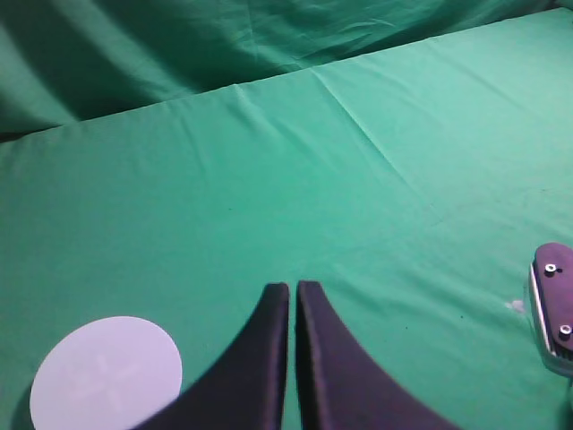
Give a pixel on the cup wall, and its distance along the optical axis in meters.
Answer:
I don't see the cup wall anywhere in the frame.
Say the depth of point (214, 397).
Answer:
0.067 metres.
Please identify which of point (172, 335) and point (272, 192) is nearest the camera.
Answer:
Point (172, 335).
